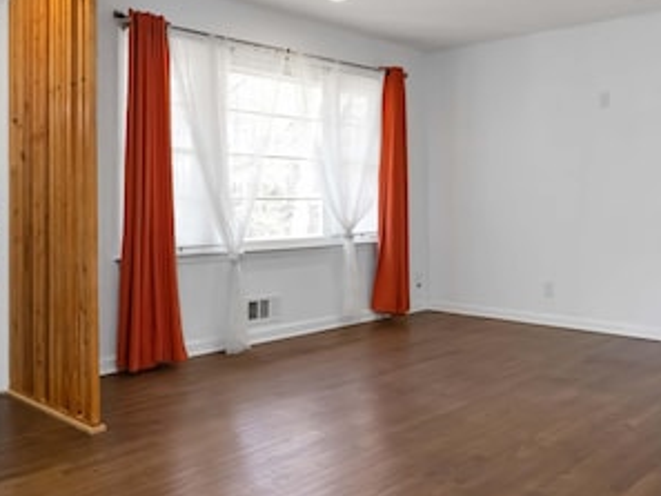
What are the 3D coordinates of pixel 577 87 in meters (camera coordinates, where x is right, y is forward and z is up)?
(2.22, 5.90, 1.44)

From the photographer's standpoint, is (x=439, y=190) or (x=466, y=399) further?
(x=439, y=190)

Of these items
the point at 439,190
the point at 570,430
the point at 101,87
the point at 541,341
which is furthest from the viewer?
the point at 439,190

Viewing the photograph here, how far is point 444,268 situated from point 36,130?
4420 millimetres

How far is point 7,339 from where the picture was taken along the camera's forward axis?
4.07 meters

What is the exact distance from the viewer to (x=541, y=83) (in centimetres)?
615

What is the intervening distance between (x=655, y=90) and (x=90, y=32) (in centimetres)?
444

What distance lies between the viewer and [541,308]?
6.23 meters

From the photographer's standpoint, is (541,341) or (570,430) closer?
(570,430)

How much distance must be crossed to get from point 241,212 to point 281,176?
554mm

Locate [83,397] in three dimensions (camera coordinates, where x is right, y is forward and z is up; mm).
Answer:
(-1255, 3437, -755)

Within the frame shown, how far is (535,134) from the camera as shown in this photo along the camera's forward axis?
6.22 metres

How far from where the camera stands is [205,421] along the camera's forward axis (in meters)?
3.54

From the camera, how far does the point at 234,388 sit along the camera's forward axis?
4.18 metres

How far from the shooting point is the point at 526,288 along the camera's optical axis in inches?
250

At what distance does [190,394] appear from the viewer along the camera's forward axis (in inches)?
159

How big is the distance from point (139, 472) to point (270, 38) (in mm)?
3711

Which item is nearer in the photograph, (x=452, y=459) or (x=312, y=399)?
(x=452, y=459)

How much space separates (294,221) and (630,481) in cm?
356

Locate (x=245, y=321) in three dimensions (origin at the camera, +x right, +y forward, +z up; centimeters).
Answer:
(-66, 526, -57)

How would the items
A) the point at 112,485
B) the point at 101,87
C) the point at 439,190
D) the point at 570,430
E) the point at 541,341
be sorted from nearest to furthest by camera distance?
1. the point at 112,485
2. the point at 570,430
3. the point at 101,87
4. the point at 541,341
5. the point at 439,190

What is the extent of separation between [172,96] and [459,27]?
2.71 meters

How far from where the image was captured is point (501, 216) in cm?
650
